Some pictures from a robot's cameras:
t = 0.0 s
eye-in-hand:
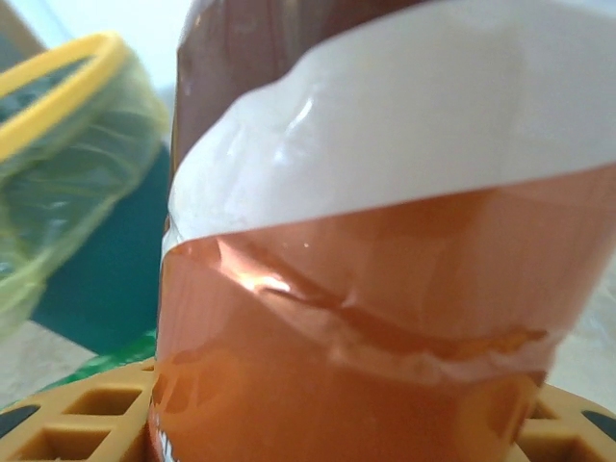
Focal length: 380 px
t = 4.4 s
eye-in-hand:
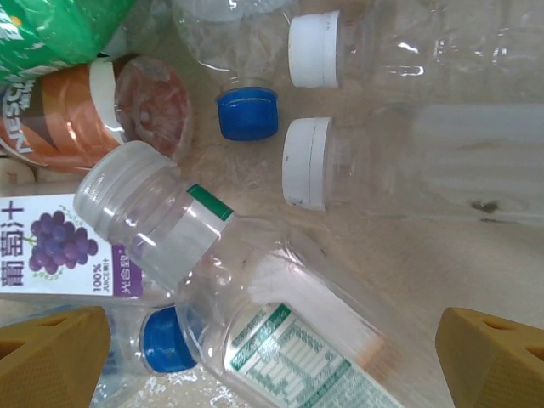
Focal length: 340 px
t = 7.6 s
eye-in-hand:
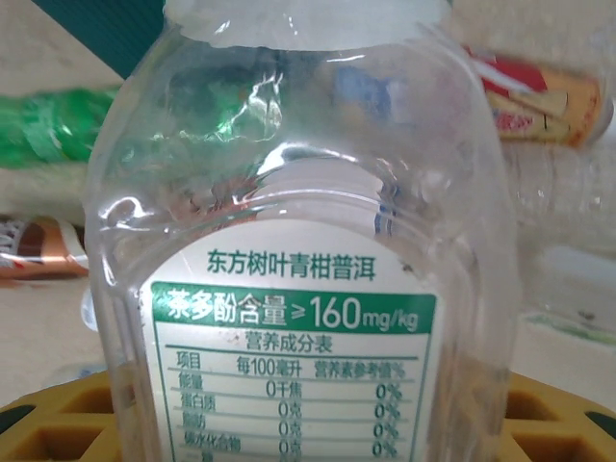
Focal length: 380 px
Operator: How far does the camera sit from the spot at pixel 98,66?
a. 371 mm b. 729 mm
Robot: a.
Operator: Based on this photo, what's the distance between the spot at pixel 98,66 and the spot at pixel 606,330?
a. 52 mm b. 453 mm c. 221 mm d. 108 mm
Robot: b.
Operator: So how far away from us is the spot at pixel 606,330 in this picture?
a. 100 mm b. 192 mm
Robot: b.
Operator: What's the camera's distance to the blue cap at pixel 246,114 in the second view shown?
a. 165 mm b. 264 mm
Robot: a.
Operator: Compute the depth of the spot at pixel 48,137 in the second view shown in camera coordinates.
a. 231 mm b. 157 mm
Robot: b.
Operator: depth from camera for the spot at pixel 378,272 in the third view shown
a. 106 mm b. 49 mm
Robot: b.
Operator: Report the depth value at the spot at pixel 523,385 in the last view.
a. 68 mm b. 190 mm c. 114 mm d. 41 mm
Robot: a.
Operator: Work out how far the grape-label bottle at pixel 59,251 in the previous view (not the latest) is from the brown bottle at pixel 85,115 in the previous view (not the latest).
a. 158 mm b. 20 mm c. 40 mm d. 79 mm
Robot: d.
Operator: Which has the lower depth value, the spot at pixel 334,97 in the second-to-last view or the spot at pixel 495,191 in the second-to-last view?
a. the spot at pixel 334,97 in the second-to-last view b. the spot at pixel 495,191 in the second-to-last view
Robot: b.
